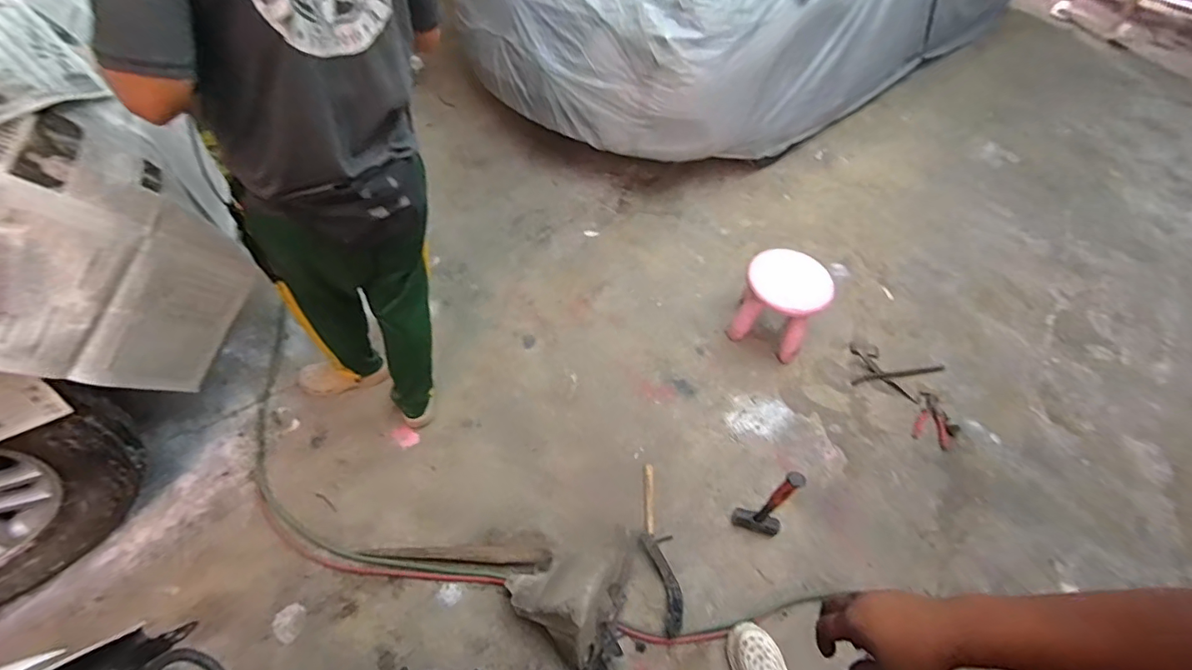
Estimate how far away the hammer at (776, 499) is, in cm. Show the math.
Edges: (733, 525), (805, 476)
Actual size across the view ≈ 23.3 cm
Apparent size = √((805 - 733)² + (525 - 476)²) = 87 px
Focal length ≈ 510 px
Depth = focal length · actual size / apparent size = 510 · 23.3 / 87 = 136.6 cm
